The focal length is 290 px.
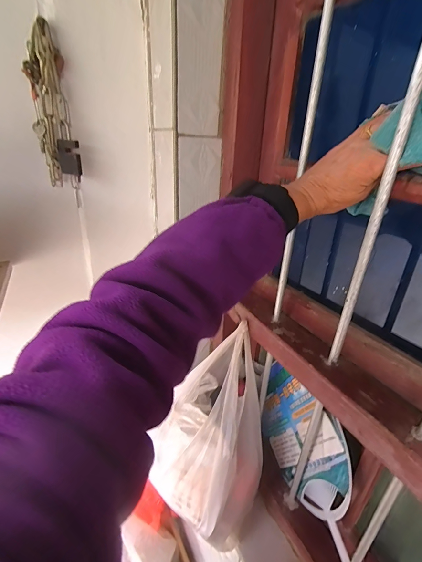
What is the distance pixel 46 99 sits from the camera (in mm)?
433

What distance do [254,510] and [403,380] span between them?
419 mm

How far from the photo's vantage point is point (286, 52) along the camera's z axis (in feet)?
1.397

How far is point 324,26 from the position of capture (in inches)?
13.15

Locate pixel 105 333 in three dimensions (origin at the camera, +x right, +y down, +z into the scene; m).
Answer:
(-0.071, 0.035, 0.192)

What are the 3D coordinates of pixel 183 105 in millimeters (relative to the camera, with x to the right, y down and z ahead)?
(-43, -278, 451)

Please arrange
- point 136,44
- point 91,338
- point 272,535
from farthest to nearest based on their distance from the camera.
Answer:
1. point 272,535
2. point 136,44
3. point 91,338

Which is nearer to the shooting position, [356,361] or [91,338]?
[91,338]

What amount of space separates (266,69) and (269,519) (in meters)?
0.807

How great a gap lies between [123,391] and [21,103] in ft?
2.040

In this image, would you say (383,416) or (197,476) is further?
(197,476)

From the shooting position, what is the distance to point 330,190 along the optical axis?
322mm

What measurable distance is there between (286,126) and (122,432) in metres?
0.486

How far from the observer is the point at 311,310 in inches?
19.03

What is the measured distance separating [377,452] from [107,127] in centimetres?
63.7

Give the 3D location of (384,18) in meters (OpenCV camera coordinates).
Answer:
(0.228, -0.345, 0.375)

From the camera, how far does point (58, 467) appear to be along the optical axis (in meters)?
0.143

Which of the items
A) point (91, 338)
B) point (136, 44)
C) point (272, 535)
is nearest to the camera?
point (91, 338)

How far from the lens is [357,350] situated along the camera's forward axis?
41.9cm

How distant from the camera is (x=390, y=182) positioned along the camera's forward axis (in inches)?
11.84

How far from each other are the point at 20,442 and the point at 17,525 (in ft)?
0.107

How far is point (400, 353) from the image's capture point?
37.8 cm

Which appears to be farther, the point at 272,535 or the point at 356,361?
the point at 272,535
